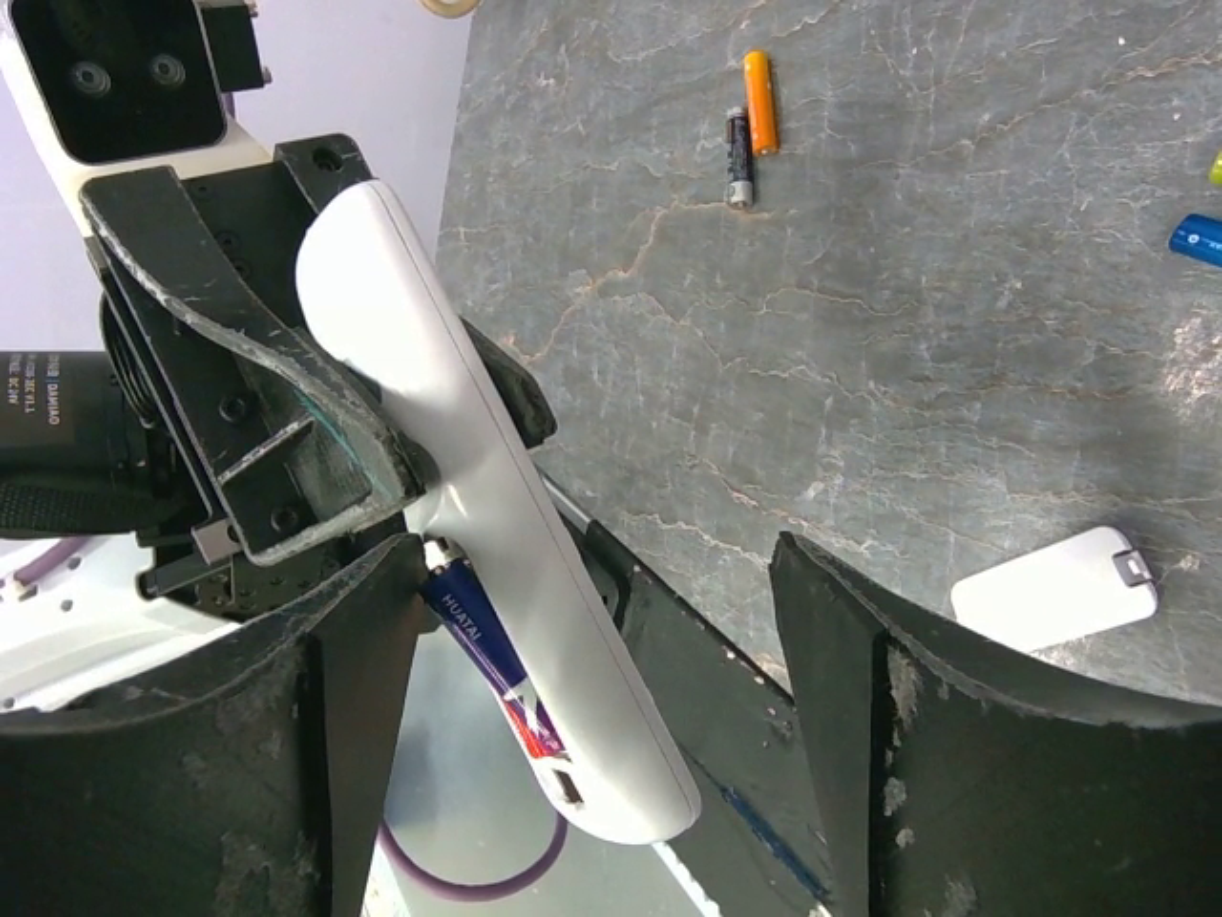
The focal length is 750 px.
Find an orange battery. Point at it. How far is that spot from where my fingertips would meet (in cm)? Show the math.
Where the fingertips would meet: pixel (596, 551), depth ≈ 14.9 cm
Orange battery: pixel (757, 67), depth ≈ 31.2 cm
Forward = object depth - fingertip depth = 31.2 - 14.9 = 16.3 cm
Right of the fingertips ≈ 6.5 cm
Down from the fingertips ≈ -18.3 cm
Distance = sqrt(forward^2 + right^2 + down^2) = sqrt(16.3^2 + 6.5^2 + (-18.3)^2) = 25.4 cm
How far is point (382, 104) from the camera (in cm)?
59.3
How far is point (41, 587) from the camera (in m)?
0.312
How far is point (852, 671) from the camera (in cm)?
10.4
